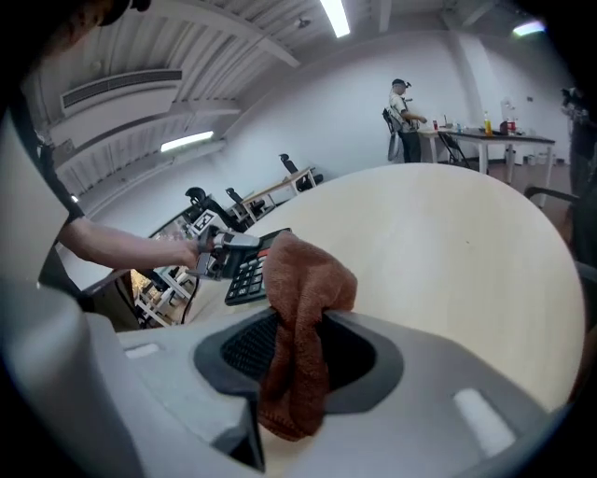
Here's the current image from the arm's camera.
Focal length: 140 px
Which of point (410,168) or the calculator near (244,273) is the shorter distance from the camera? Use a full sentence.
For point (410,168) versus the calculator near (244,273), closer to the camera is the calculator near (244,273).
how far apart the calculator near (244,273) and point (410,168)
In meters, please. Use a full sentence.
A string stretched from the calculator near (244,273) to point (410,168) would measure 0.697 meters.
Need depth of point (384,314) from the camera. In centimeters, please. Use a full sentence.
The z-distance from the camera to point (384,314) is 15.3 centimeters.
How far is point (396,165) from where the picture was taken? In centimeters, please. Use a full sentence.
Point (396,165) appears at a camera distance of 54.6 centimeters.
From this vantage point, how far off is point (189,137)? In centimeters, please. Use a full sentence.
The z-distance from the camera to point (189,137) is 203.1 centimeters.
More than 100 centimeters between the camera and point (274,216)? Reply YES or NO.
NO
